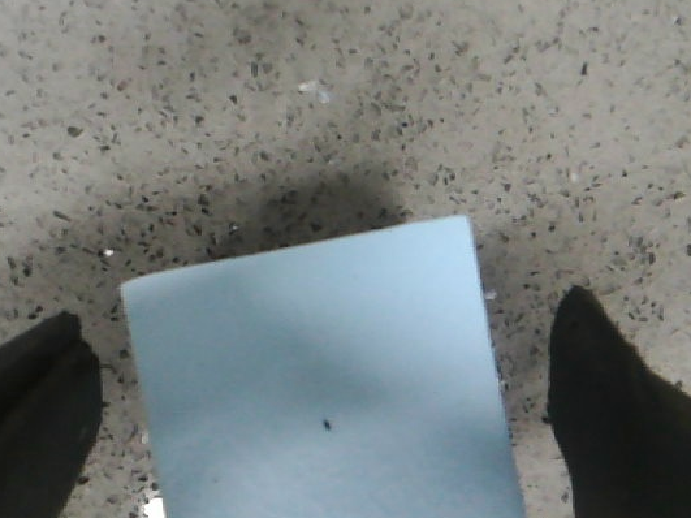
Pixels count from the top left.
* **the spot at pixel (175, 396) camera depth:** 10.4 cm
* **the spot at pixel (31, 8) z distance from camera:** 16.2 cm
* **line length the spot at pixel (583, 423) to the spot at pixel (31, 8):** 16.0 cm
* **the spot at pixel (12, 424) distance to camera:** 7.5 cm
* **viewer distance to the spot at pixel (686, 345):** 17.2 cm
